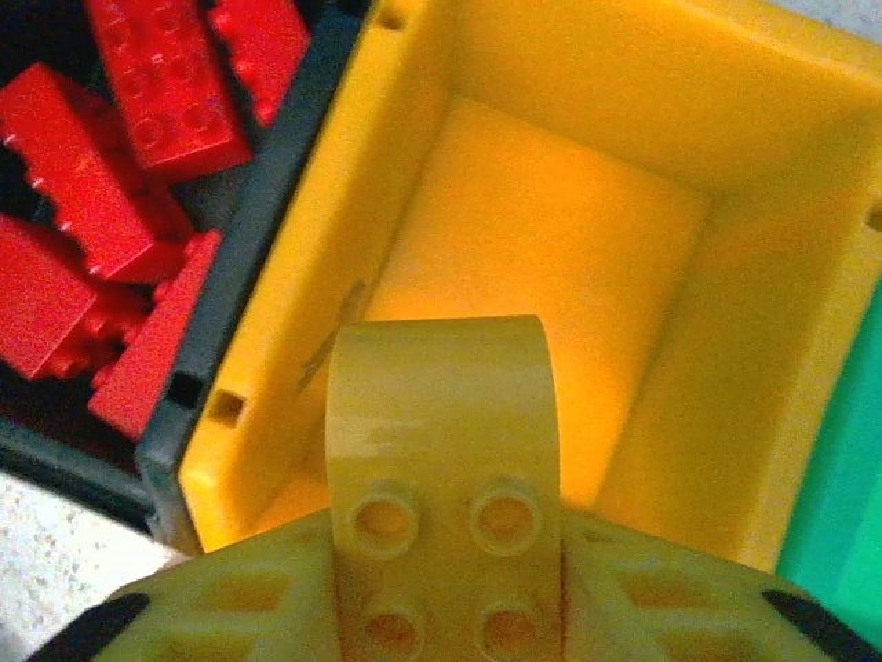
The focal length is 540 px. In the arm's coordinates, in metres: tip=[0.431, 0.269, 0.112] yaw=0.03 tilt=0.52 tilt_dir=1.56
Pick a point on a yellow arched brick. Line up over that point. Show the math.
Yellow arched brick: pixel (441, 428)
Spot straight below the gripper: (451, 537)
Gap right in the image: about -0.002 m
Gap up in the image: about 0.021 m
Image right, in the arm's axes = (cos(yaw), sin(yaw)) = (cos(0.03), sin(0.03)) = (1.000, 0.030)
Image up, in the arm's axes = (-sin(yaw), cos(yaw)) = (-0.030, 1.000)
Move = gap right * image right + gap up * image up = -0.002 * (1.000, 0.030) + 0.021 * (-0.030, 1.000) = (-0.003, 0.021) m
Goal = tip + move = (0.431, 0.269) + (-0.003, 0.021) = (0.428, 0.290) m
Length of the move = sqrt((-0.003)^2 + 0.021^2) = 0.021 m
Lined up before moving (within 0.02 m)? 0.021 >= 0.02, so no
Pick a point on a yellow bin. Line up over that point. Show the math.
Yellow bin: pixel (543, 228)
Spot straight below the gripper: (451, 537)
Gap right in the image: about 0.035 m
Gap up in the image: about 0.078 m
Image right, in the arm's axes = (cos(yaw), sin(yaw)) = (cos(0.03), sin(0.03)) = (1.000, 0.030)
Image up, in the arm's axes = (-sin(yaw), cos(yaw)) = (-0.030, 1.000)
Move = gap right * image right + gap up * image up = 0.035 * (1.000, 0.030) + 0.078 * (-0.030, 1.000) = (0.033, 0.079) m
Goal = tip + move = (0.431, 0.269) + (0.033, 0.079) = (0.464, 0.348) m
Length of the move = sqrt(0.033^2 + 0.079^2) = 0.086 m
Lined up before moving (within 0.02 m)? 0.086 >= 0.02, so no
